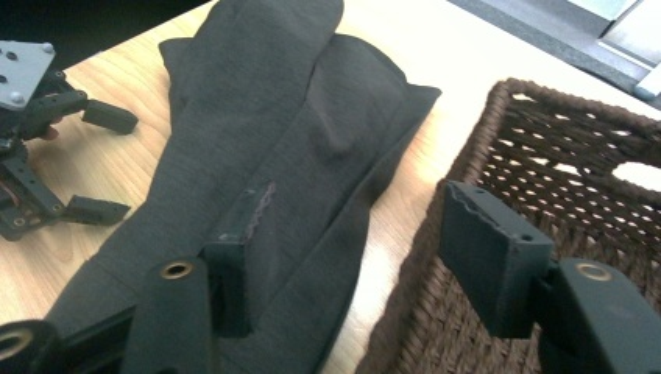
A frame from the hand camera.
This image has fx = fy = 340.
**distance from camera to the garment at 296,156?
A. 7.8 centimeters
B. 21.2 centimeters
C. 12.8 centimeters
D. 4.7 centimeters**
B.

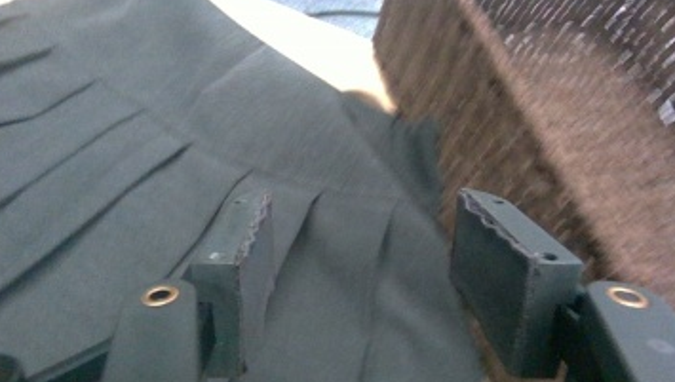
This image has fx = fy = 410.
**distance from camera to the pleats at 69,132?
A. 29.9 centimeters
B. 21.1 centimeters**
A.

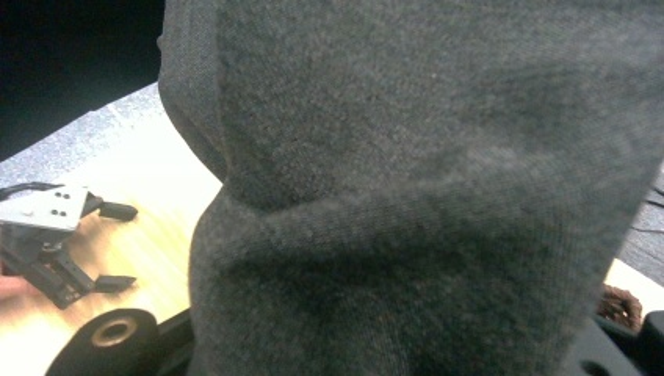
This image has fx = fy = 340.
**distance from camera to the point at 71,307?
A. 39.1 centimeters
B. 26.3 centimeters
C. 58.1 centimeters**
A.

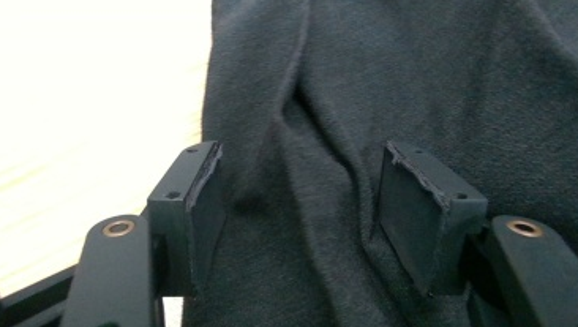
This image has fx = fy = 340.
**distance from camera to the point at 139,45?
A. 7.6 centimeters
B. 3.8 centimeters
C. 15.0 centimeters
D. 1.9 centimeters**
C.

